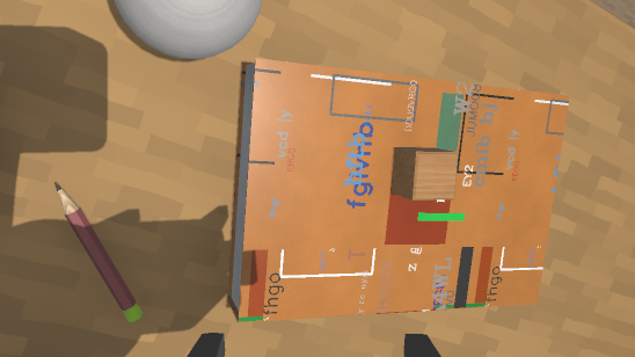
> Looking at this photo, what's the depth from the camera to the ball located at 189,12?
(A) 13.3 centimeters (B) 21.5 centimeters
B
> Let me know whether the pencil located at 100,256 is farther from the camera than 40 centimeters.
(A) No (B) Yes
A
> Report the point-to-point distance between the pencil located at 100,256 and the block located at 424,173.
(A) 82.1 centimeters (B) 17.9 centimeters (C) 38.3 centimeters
B
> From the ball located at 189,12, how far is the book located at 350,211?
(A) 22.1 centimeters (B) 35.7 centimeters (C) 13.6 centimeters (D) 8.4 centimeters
C
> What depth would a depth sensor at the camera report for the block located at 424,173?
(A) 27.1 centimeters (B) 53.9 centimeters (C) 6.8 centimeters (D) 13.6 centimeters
A
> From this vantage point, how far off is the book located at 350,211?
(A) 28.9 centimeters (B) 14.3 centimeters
A
